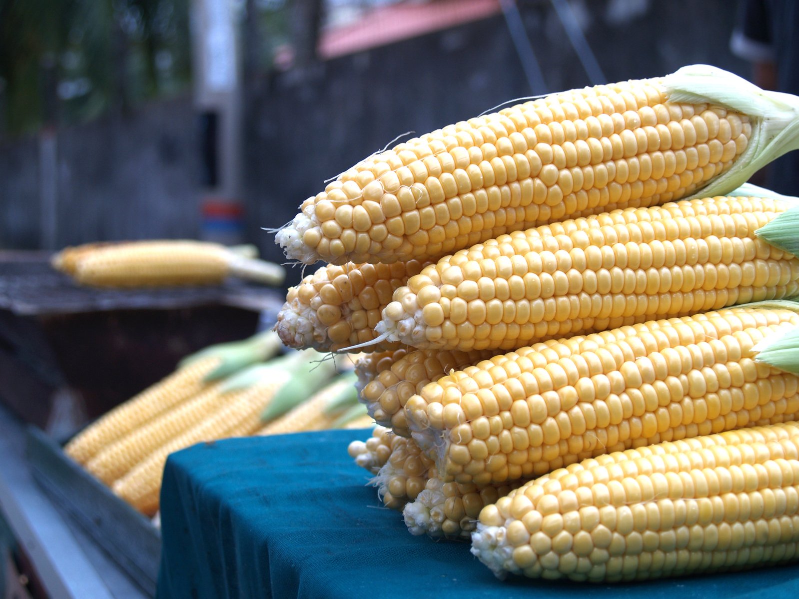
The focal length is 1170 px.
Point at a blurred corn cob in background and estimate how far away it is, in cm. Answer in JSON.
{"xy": [163, 264], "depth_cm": 119.4}
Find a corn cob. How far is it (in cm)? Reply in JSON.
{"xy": [171, 391], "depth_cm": 92.1}
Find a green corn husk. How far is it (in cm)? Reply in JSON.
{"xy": [237, 354], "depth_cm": 92.8}
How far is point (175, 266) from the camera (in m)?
1.20
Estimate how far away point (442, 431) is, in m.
0.54
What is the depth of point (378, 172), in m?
0.56
